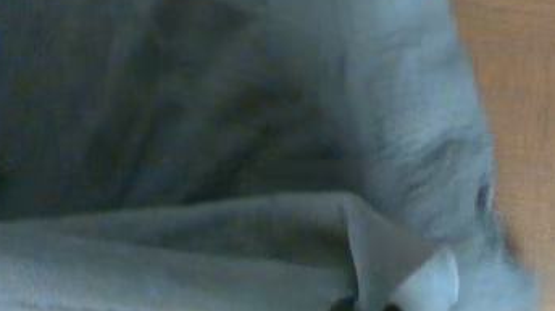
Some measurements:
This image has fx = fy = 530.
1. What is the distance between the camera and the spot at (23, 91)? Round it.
36 centimetres
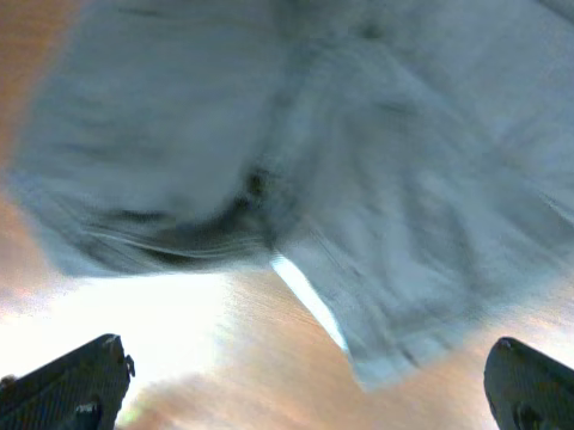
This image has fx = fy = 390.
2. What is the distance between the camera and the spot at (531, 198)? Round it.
27 centimetres
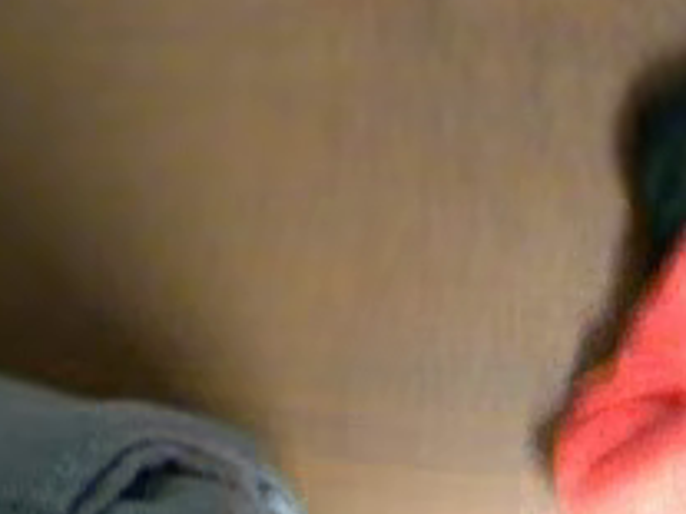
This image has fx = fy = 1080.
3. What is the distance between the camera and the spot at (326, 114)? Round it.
38 centimetres
